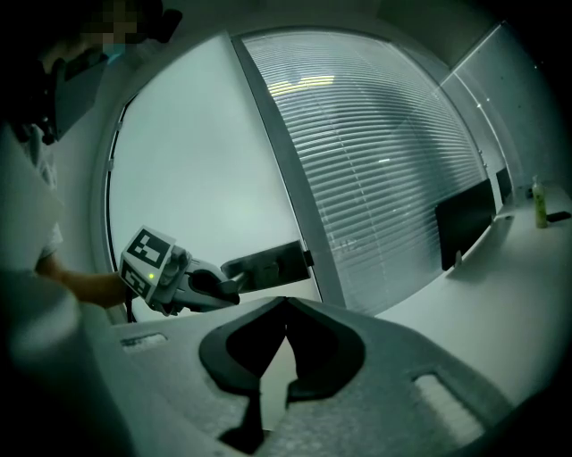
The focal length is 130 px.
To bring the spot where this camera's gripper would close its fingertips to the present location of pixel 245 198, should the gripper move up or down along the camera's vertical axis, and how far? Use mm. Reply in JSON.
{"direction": "up", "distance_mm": 132}

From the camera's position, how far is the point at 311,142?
344mm

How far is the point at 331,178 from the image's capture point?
1.127ft

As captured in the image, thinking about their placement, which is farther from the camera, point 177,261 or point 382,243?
point 382,243

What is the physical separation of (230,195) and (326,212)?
10.45 inches

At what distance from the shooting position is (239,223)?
0.348 metres

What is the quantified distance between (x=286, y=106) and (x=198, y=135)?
30.4cm

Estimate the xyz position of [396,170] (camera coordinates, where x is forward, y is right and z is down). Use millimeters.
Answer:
(341, 346, -185)

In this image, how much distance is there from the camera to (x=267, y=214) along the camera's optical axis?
347 mm

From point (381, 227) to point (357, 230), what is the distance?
0.077 m

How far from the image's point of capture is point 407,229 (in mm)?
336

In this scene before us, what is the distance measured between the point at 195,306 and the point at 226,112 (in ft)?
1.783

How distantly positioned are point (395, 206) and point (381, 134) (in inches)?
9.90

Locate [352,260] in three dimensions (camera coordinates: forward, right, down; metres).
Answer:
(0.338, 0.175, 0.087)

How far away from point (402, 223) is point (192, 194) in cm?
64.4

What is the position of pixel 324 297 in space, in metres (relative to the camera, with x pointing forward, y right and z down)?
(0.328, 0.098, 0.186)

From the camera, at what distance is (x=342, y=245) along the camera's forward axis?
33.9 cm

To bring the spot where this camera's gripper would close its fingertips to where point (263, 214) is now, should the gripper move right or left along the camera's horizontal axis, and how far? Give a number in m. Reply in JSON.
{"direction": "left", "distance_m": 0.058}

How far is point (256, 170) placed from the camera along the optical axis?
0.347 m

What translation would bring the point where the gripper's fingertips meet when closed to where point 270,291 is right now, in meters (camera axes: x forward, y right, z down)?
(0.239, -0.041, 0.121)

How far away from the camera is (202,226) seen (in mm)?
349

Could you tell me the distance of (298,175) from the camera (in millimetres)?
331

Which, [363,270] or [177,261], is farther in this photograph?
[363,270]

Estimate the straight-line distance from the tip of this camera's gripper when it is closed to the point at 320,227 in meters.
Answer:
0.246

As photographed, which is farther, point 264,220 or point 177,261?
point 264,220
